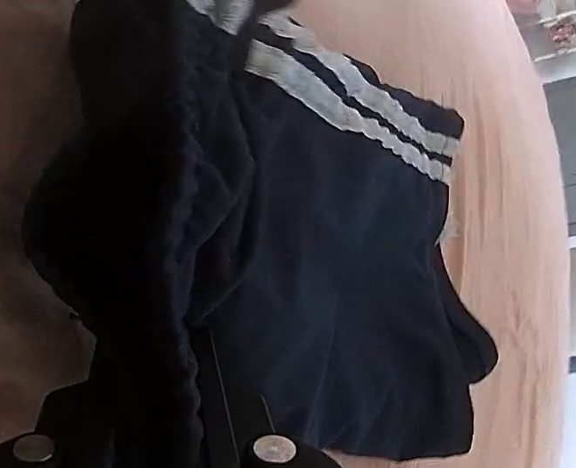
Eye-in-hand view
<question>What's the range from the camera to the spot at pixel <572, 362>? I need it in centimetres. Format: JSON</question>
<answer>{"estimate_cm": 176.8}</answer>
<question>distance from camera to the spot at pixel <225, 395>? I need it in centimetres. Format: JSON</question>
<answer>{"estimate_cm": 8.7}</answer>
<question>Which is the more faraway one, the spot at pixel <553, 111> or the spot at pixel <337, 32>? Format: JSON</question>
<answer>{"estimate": "spot at pixel <553, 111>"}</answer>
